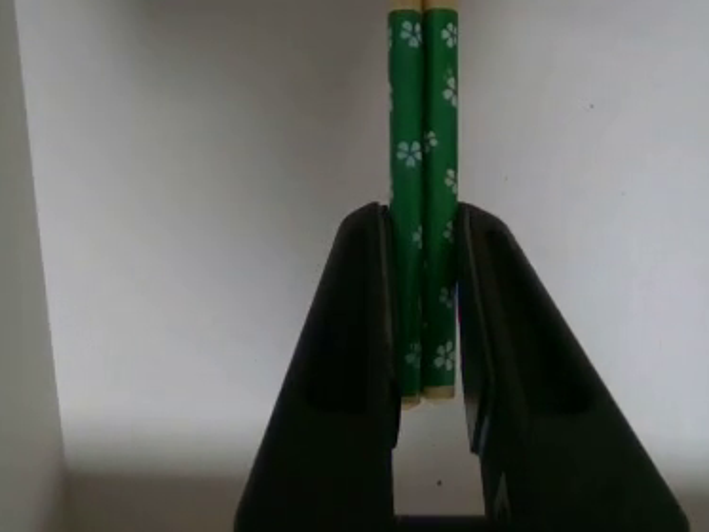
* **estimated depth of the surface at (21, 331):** 0.202 m
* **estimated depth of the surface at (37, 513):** 0.225 m
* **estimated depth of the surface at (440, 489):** 0.226 m
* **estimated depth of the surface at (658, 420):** 0.238 m
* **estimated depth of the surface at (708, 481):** 0.250 m
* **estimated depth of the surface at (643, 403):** 0.234 m
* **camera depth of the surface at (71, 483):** 0.248 m
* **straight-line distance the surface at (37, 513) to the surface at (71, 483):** 0.023 m
